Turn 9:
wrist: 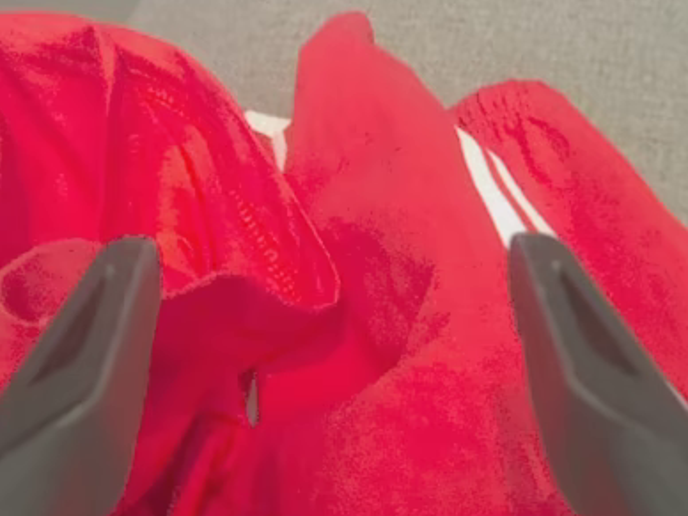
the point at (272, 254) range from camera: 19.4 centimeters.
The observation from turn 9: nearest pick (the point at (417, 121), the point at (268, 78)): The point at (417, 121).
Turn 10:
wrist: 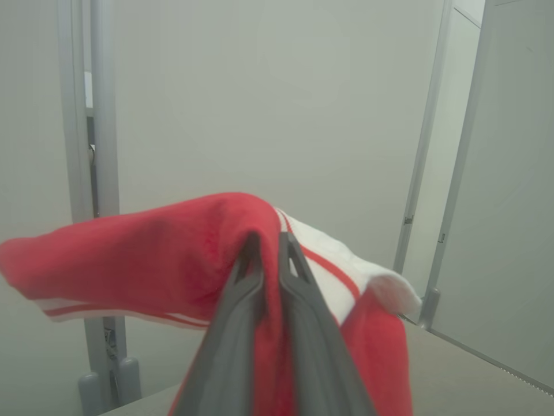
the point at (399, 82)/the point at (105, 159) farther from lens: The point at (399, 82).
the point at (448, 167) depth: 98.2 centimeters.
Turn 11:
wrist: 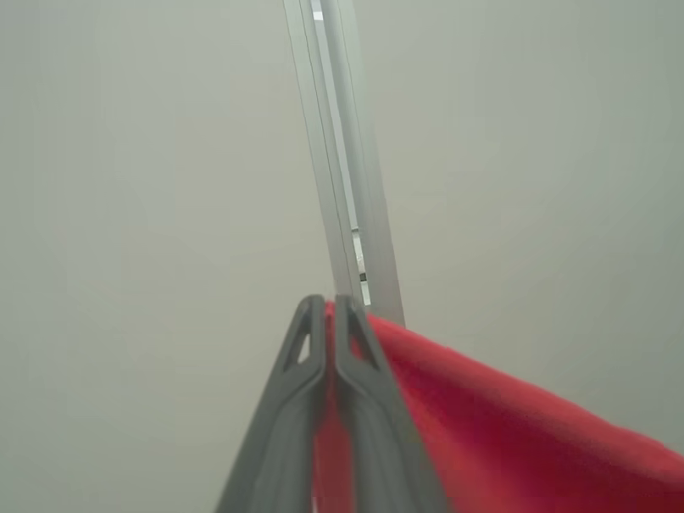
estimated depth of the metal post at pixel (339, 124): 42.9 centimeters.
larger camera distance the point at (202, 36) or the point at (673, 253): The point at (673, 253).
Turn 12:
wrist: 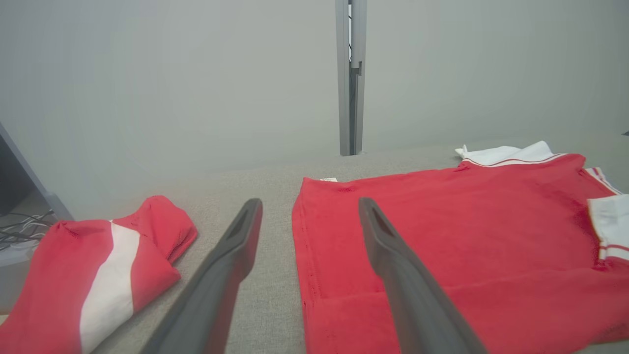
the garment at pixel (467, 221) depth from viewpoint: 25.7 centimeters.
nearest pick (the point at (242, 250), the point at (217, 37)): The point at (242, 250).
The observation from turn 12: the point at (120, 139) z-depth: 66.6 centimeters.
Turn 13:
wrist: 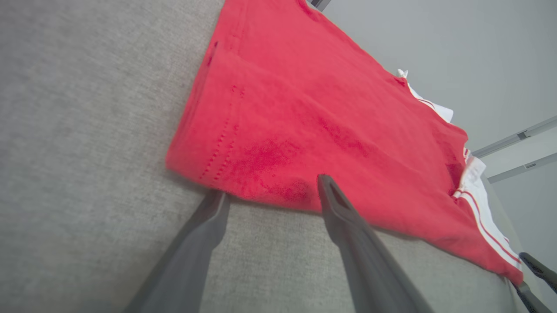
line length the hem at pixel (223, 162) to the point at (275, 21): 14.6 centimeters.
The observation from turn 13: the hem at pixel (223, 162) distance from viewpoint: 8.9 centimeters.
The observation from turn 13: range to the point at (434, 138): 28.3 centimeters.
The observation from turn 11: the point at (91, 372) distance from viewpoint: 38.7 centimeters.
